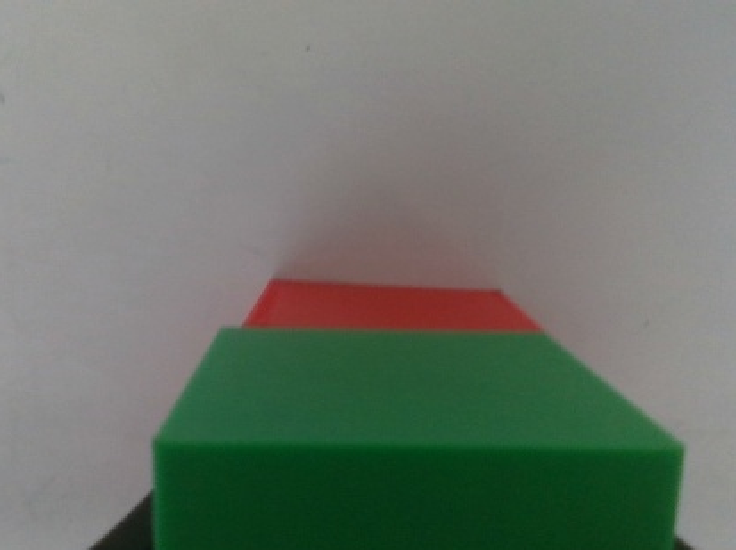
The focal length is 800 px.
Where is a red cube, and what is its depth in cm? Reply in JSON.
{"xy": [392, 307], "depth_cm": 15.9}
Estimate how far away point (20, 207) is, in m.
0.165
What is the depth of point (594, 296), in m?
0.168
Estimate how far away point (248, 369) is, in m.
0.105
